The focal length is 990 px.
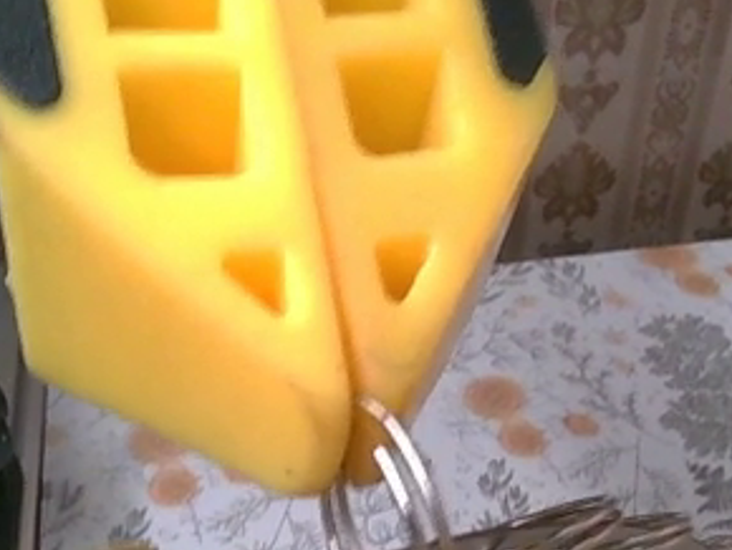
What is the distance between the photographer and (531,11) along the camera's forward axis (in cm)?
9.7

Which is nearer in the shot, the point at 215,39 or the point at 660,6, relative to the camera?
the point at 215,39

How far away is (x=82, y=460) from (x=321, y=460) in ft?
1.673

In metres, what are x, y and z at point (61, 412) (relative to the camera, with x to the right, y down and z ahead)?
(-0.184, 0.084, 0.592)

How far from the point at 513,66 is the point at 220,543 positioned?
451 millimetres

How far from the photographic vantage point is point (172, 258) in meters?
0.078

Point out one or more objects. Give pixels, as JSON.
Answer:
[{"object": "small split ring", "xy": [400, 515]}]

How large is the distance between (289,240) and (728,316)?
654 mm

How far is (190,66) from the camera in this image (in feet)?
0.276

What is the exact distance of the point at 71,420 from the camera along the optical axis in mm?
587

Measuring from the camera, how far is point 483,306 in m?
0.688

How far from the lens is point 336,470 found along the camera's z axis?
8.4cm

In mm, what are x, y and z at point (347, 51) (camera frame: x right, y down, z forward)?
(-2, -19, 89)

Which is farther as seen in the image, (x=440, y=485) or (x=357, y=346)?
(x=440, y=485)

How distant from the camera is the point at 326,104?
0.286ft

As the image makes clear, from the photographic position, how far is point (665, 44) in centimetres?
75.1

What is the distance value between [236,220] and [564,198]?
2.454 ft

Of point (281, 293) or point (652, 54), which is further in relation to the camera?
point (652, 54)
